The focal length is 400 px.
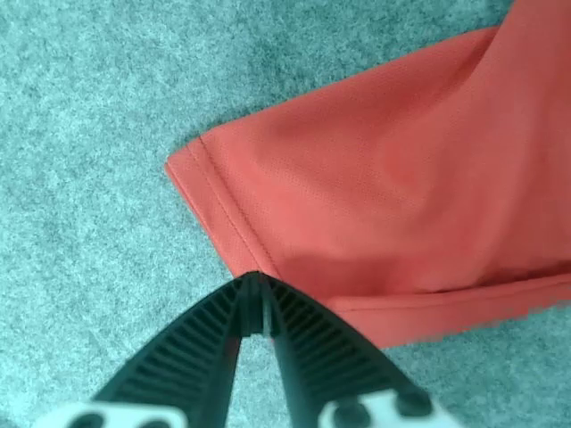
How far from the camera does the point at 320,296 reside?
20.0 cm

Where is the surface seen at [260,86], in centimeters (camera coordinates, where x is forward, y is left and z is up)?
(17.6, 1.0, 5.6)

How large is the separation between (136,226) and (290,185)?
0.078 meters

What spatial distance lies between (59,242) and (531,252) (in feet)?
0.749

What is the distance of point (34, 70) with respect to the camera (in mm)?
177

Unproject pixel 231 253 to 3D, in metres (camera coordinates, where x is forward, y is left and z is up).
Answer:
(0.194, 0.025, -0.019)

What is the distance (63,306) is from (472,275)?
206 mm

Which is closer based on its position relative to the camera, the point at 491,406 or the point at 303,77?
the point at 303,77

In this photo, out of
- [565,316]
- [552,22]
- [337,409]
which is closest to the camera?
[337,409]

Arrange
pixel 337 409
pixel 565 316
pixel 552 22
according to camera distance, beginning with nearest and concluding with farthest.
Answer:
pixel 337 409 < pixel 552 22 < pixel 565 316

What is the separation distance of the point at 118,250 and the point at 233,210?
0.206ft

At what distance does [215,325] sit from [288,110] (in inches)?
4.00

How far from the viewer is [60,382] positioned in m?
0.223

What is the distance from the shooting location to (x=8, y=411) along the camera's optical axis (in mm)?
230

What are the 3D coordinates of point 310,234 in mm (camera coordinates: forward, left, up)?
(191, -13, -9)

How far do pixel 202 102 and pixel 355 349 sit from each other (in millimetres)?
129

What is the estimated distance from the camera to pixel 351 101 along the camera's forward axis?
17.0 centimetres

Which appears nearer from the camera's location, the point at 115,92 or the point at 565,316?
the point at 115,92

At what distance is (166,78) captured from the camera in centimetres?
17.7

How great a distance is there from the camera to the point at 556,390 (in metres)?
0.217

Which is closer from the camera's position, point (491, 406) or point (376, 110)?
point (376, 110)

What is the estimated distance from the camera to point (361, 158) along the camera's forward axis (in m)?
0.180

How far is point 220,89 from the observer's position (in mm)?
177
